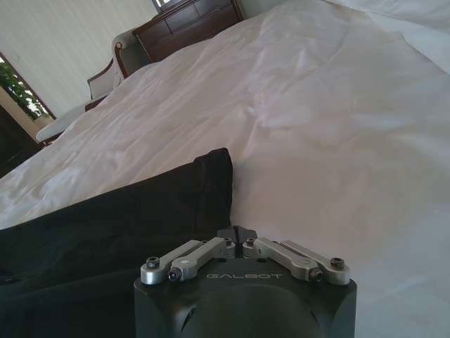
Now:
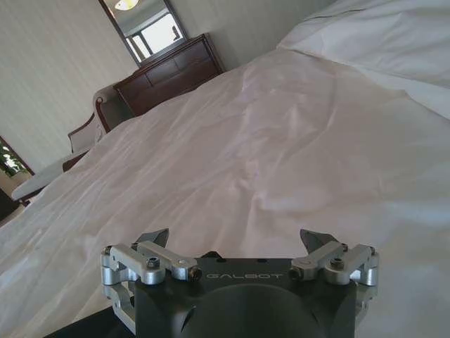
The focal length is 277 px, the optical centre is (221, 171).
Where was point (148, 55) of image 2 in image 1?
[168, 0]
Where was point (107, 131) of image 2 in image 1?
[125, 77]
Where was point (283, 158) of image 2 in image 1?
[285, 89]
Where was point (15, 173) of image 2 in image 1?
[37, 117]
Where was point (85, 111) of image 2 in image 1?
[104, 57]
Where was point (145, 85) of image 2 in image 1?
[164, 32]
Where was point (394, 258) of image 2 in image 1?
[349, 148]
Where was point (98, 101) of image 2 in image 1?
[117, 46]
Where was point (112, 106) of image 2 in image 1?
[131, 53]
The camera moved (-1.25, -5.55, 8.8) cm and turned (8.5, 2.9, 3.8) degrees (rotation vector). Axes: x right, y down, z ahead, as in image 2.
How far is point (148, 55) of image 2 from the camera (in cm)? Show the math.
Same point in image 1: (168, 0)
Lens distortion: small
Without the rotation = (168, 0) rotated by (-8.5, -2.9, -3.8) degrees = (149, 55)
Shift in x = 149 - 148 = 1 px, too small to triangulate
Depth by eye ≈ 328.5 cm
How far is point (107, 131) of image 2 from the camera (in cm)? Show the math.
Same point in image 1: (125, 77)
Lens distortion: small
Without the rotation = (125, 77) rotated by (-8.5, -2.9, -3.8) degrees = (108, 126)
Shift in y = 126 - 131 = -5 px, too small to triangulate
Depth by eye ≈ 298.6 cm
